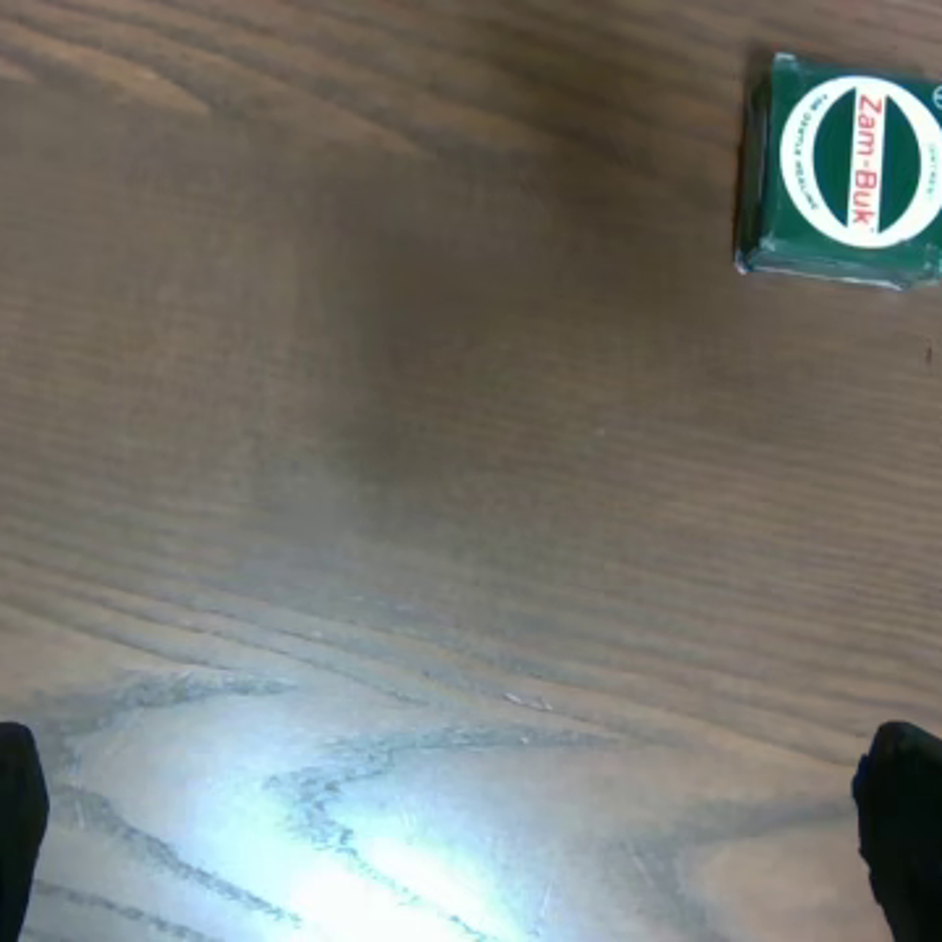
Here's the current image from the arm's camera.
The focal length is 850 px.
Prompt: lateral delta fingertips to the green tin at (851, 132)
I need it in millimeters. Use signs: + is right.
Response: 128

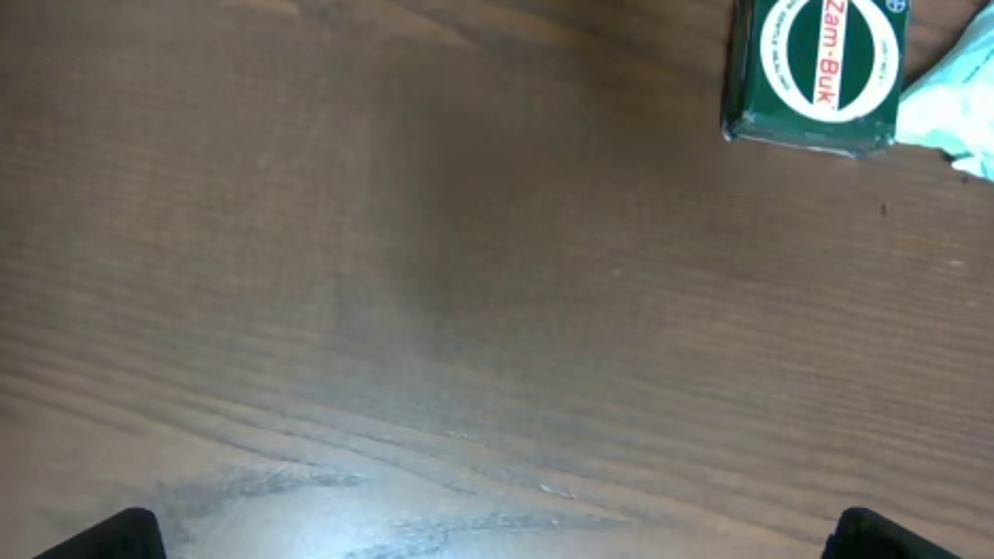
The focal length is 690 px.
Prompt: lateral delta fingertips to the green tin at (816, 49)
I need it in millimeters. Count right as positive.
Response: 126

